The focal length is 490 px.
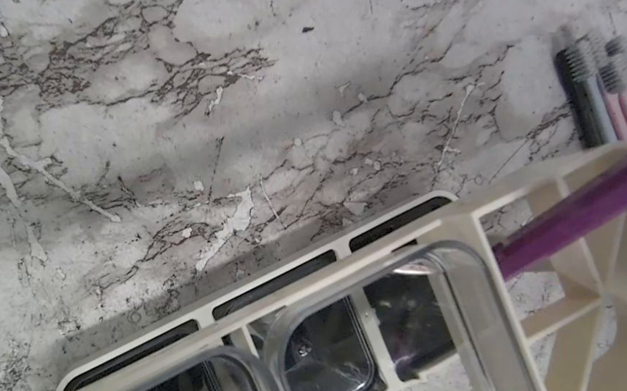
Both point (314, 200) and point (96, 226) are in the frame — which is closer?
point (96, 226)

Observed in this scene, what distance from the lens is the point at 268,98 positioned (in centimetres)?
26.4

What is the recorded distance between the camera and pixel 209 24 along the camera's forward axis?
0.256 metres

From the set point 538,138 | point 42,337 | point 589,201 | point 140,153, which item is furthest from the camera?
point 538,138

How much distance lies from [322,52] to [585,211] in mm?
159

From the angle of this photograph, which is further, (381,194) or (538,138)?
(538,138)

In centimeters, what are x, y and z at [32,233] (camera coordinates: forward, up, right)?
(20.7, -1.6, -13.3)

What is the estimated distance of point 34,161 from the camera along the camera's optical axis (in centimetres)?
21.2

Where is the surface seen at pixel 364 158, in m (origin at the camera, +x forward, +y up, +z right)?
(0.282, 0.017, 0.025)

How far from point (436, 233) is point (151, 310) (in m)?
0.134

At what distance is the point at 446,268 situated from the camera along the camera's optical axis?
180mm

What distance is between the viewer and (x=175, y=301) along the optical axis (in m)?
0.231

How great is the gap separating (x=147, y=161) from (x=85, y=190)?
3.3cm

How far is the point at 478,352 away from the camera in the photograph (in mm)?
182

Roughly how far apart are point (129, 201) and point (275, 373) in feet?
0.419

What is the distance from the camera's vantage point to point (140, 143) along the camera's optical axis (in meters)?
0.234

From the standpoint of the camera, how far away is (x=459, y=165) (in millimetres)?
305
